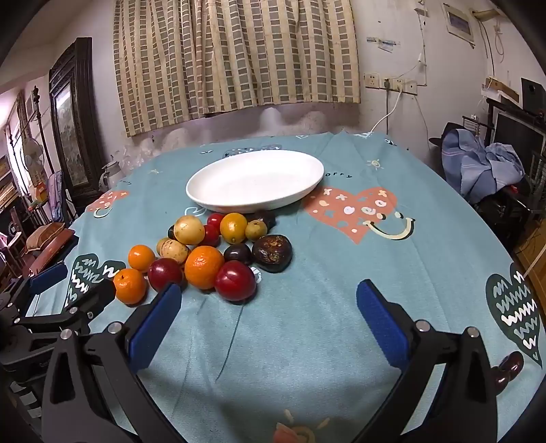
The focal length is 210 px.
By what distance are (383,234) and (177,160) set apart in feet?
2.070

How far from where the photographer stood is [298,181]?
38.6 cm

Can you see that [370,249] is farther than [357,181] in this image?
No

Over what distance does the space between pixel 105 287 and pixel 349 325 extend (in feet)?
0.657

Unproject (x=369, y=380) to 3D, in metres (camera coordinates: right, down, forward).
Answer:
(0.075, 0.119, 0.111)

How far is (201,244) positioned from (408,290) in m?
0.245

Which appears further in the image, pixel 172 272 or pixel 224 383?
pixel 172 272

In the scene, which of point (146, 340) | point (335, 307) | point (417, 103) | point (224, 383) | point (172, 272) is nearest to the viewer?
point (146, 340)

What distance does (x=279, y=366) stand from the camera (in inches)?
5.33

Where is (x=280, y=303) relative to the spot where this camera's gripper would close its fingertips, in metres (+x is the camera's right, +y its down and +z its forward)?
(0.008, 0.040, 0.058)

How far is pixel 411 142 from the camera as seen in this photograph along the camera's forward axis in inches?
39.19

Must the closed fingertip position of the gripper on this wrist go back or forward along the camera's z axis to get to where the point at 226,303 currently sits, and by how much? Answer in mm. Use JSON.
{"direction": "forward", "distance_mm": 65}

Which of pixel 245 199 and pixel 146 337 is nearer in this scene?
pixel 146 337

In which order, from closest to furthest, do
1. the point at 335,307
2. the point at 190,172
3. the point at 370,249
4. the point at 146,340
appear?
the point at 146,340
the point at 335,307
the point at 370,249
the point at 190,172

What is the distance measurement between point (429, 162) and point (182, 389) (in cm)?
151.7

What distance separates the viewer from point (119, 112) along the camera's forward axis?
3.525 feet

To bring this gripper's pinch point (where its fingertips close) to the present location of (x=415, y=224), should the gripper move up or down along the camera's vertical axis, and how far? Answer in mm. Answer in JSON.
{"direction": "up", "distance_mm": 35}

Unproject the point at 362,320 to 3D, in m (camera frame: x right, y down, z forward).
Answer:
(0.081, 0.085, 0.157)

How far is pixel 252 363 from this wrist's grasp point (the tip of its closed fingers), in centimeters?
7.8

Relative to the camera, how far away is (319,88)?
812 millimetres

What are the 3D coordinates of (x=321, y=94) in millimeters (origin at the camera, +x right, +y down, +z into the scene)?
(237, -602, 829)

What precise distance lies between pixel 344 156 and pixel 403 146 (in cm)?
89.1

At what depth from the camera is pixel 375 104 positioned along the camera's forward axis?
0.929m

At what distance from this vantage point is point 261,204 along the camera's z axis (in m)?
0.282

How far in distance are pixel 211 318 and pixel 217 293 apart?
0.099 ft

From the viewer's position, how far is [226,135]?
1157 millimetres

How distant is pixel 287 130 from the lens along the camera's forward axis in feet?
3.632
